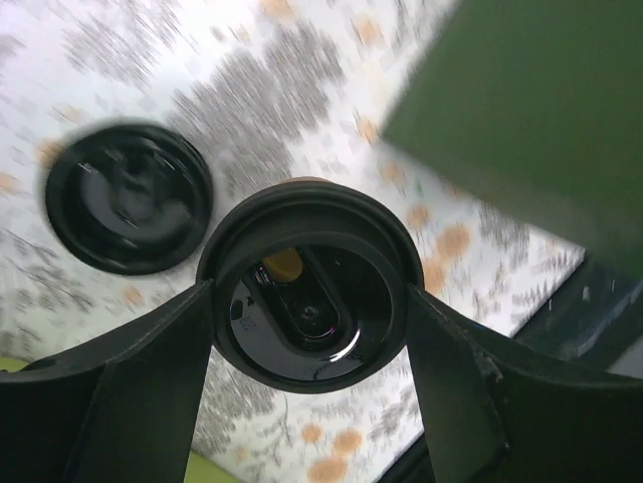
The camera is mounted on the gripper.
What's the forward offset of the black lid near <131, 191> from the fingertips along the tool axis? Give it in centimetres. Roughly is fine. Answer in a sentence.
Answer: The axial distance from the jaws to the black lid near <131, 191> is 9 cm.
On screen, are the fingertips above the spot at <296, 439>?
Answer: Yes.
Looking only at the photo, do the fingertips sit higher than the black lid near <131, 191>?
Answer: No.
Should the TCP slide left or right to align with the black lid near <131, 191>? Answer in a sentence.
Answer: To bring the tool in line with the black lid near <131, 191>, nudge it left.
